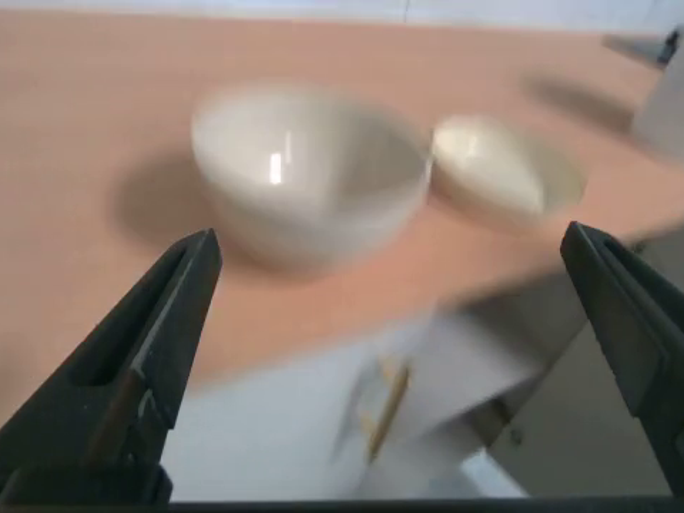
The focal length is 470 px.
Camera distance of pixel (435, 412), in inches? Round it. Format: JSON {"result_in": 26}
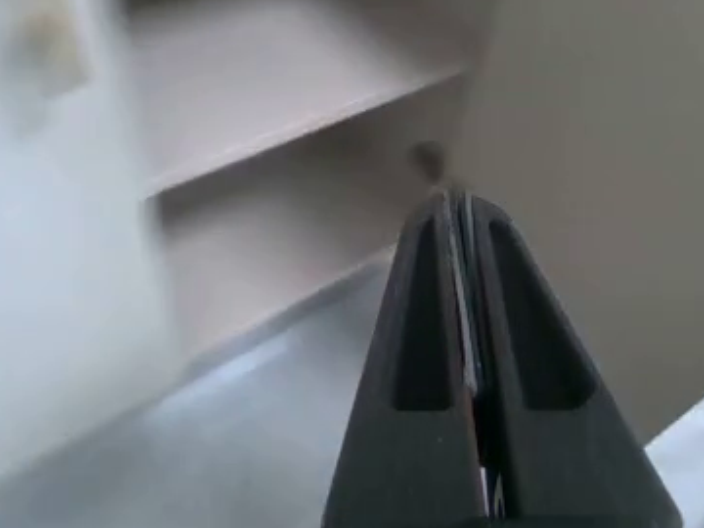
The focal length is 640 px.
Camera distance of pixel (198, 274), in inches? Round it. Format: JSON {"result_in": 32}
